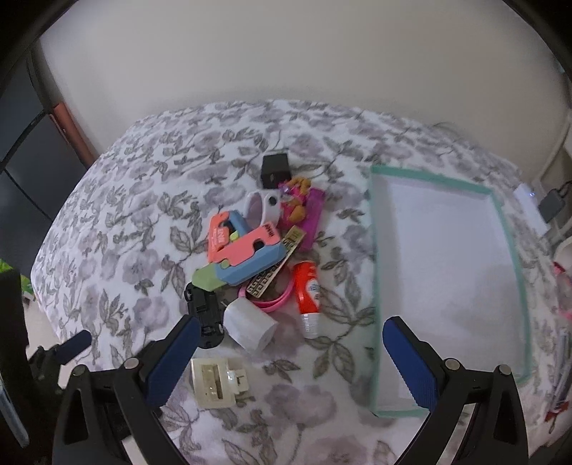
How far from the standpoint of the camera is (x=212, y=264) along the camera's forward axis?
20.9 centimetres

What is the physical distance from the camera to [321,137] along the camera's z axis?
1.155 feet

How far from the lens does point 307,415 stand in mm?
169

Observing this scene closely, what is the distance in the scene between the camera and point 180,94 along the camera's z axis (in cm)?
50.4

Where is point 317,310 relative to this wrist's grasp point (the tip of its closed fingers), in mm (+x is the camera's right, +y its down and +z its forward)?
(26, 19, 75)

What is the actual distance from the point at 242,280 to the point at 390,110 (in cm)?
49.9

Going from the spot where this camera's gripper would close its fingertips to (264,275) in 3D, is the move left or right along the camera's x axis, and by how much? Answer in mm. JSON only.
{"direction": "left", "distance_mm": 25}

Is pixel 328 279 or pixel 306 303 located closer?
pixel 306 303

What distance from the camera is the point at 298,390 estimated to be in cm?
18.3

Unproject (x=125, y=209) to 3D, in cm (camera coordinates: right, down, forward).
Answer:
(-31.6, -8.2, 33.0)

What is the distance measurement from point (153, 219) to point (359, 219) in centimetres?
31.2

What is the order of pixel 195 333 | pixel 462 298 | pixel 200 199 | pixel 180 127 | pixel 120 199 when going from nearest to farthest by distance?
pixel 195 333
pixel 462 298
pixel 200 199
pixel 120 199
pixel 180 127

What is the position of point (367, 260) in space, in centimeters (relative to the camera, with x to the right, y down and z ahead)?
(8.8, 1.0, 23.9)

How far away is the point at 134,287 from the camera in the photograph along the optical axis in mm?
250

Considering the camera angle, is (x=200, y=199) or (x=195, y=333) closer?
(x=195, y=333)

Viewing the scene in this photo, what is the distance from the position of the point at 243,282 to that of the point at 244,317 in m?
0.047

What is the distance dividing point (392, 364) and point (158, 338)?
26.1 centimetres

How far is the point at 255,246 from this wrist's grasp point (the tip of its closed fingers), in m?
0.092

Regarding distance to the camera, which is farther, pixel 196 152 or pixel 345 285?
pixel 196 152

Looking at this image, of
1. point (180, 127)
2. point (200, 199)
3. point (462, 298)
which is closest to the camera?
point (462, 298)

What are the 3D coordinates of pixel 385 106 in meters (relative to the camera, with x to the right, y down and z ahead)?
(0.225, -0.342, 0.397)

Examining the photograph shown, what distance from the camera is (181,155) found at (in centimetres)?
38.2

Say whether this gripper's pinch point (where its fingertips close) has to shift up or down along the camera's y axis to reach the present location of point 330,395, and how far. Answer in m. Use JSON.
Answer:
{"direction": "down", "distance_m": 0.102}

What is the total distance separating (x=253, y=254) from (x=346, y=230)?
0.123 metres

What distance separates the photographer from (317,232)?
10.35 inches

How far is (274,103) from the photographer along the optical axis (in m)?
0.440

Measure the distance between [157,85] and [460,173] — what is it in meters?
0.886
